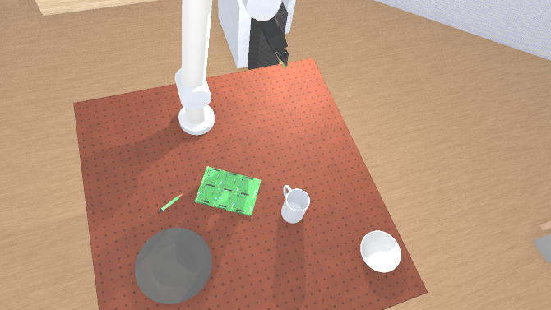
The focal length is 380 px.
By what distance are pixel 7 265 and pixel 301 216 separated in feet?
5.462

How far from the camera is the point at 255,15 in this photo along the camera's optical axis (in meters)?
0.979

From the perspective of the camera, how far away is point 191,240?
1173mm

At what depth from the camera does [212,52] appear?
9.057ft

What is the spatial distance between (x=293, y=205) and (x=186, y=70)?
21.66 inches

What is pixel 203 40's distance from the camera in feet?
3.306

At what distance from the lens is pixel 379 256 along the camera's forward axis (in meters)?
1.224

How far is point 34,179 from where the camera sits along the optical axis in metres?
2.168

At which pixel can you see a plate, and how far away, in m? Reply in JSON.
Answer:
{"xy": [173, 266], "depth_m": 1.139}

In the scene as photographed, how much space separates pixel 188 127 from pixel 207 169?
0.168 m

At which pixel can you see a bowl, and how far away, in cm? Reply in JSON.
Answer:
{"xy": [380, 251], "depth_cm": 123.3}

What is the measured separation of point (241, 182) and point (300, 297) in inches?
16.01

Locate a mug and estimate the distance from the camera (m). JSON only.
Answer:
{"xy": [296, 202], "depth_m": 1.273}

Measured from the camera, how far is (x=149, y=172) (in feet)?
4.179

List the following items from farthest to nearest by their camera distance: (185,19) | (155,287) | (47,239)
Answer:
1. (47,239)
2. (155,287)
3. (185,19)

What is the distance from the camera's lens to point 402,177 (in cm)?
245.1

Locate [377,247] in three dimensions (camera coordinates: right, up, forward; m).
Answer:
(0.333, -0.299, 1.239)

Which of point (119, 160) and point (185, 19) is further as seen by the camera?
point (119, 160)

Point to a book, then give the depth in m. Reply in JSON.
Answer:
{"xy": [228, 191], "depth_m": 1.263}

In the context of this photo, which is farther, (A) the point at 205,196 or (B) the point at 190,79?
(A) the point at 205,196

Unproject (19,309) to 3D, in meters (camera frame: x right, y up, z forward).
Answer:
(-1.247, -0.752, 1.859)
